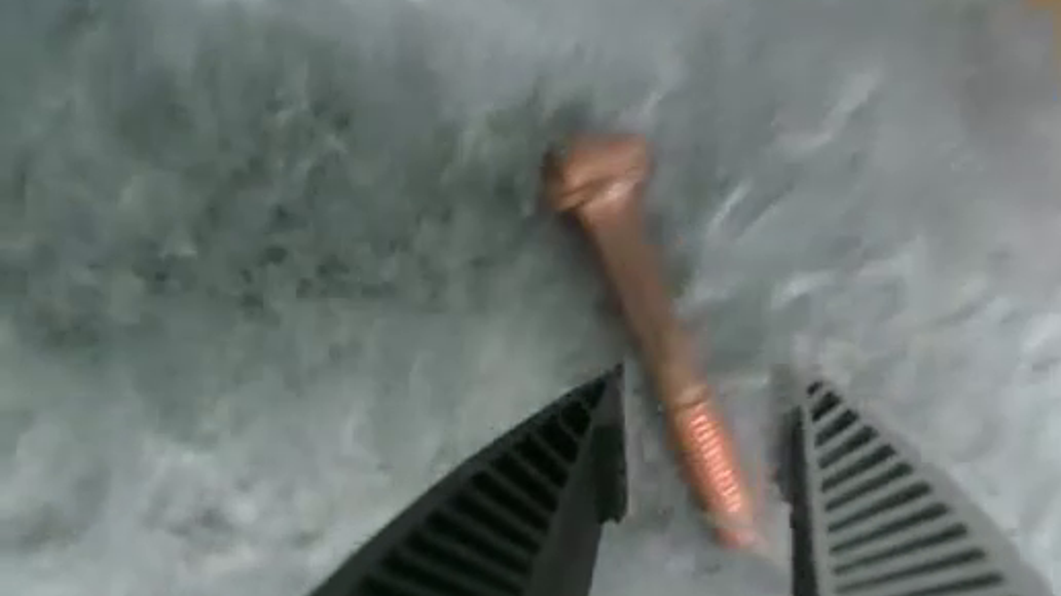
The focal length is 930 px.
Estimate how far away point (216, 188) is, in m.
0.14
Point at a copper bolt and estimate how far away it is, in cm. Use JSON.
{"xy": [642, 313], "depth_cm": 15.1}
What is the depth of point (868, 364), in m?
0.17
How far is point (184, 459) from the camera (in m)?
0.13
